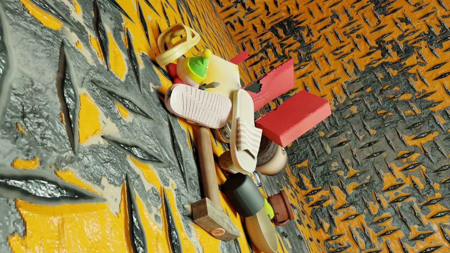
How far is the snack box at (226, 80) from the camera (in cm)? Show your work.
Opposite edges: (206, 73), (240, 87)
True span parallel to the image plane ≈ 11.4 cm
Apparent span = √((240 - 206)² + (87 - 73)²) = 37 px
Focal length ≈ 320 px
Distance = focal length × true span / apparent span = 320 × 11.4 / 37 = 98.6 cm
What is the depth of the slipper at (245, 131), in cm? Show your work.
Opposite edges: (246, 91), (239, 172)
True span parallel to the image plane ≈ 22.5 cm
Apparent span = √((246 - 239)² + (172 - 91)²) = 81 px
Distance = focal length × true span / apparent span = 320 × 22.5 / 81 = 88.9 cm
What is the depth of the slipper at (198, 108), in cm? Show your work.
Opposite edges: (164, 96), (229, 115)
True span parallel to the image plane ≈ 17.5 cm
Apparent span = √((229 - 164)² + (115 - 96)²) = 68 px
Distance = focal length × true span / apparent span = 320 × 17.5 / 68 = 82.4 cm
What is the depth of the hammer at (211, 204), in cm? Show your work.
Opposite edges: (196, 131), (230, 240)
True span parallel to the image plane ≈ 27.4 cm
Apparent span = √((230 - 196)² + (240 - 131)²) = 114 px
Distance = focal length × true span / apparent span = 320 × 27.4 / 114 = 76.9 cm
